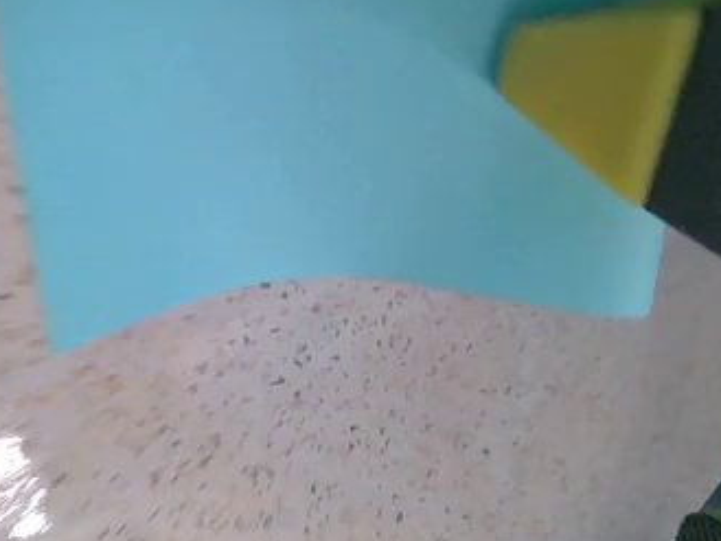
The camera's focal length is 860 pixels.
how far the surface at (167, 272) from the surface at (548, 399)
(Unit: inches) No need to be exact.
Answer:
8 inches
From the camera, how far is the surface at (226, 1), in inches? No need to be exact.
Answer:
7 inches
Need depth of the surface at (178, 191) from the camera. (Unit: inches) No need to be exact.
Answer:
7 inches
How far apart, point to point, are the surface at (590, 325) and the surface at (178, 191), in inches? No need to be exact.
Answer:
9 inches
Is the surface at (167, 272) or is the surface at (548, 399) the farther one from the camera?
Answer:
the surface at (548, 399)
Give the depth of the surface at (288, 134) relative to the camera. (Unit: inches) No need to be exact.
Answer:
8 inches
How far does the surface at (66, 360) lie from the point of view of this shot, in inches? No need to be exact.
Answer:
7 inches
